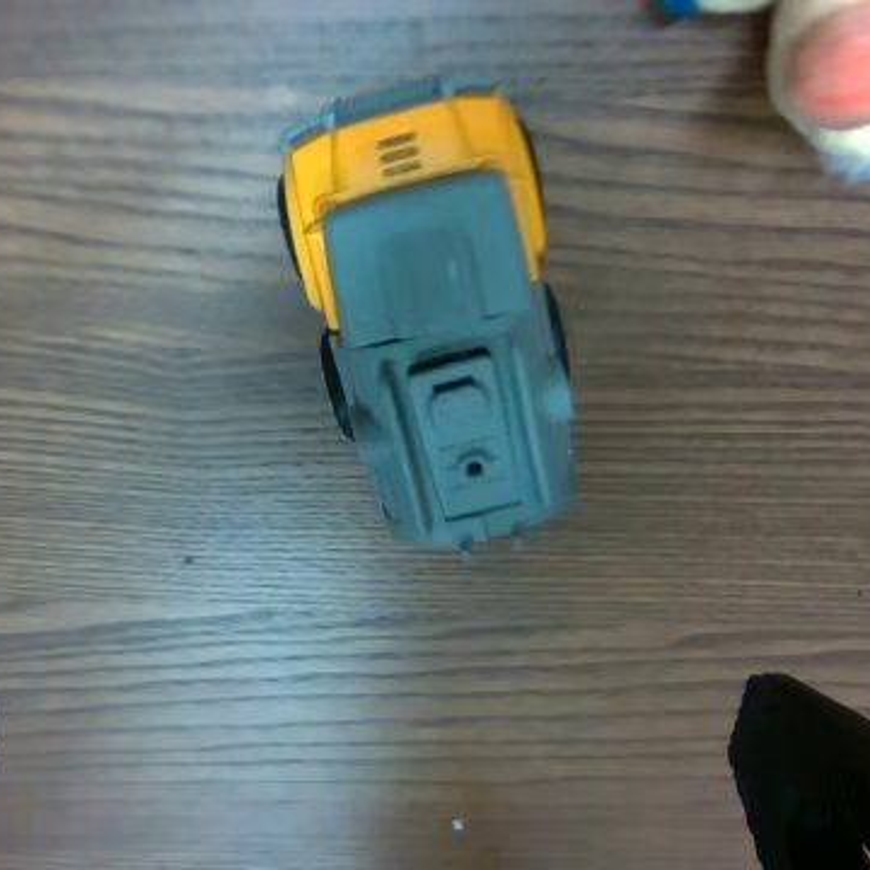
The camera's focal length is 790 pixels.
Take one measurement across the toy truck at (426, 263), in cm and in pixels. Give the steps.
Actual size ≈ 10.7 cm
Opposite edges: (383, 92), (495, 538)
Apparent size = √((495 − 383)² + (538 − 92)²) = 460 px
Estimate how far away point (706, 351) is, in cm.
22.9
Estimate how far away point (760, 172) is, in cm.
21.1
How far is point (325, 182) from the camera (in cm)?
17.5
